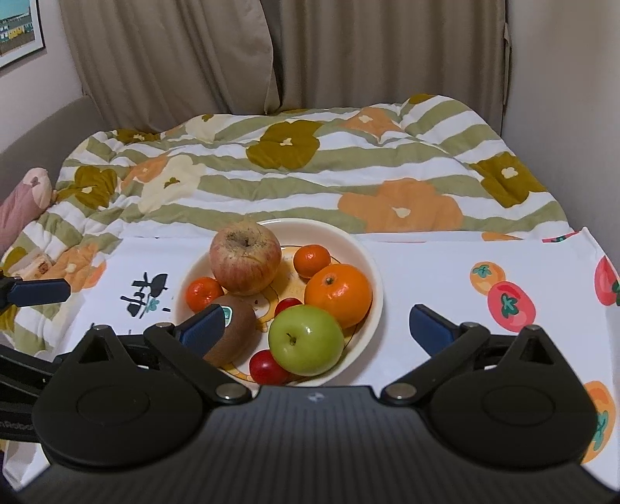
The real width of the green apple at (306, 338) is roughly 5.3 cm.
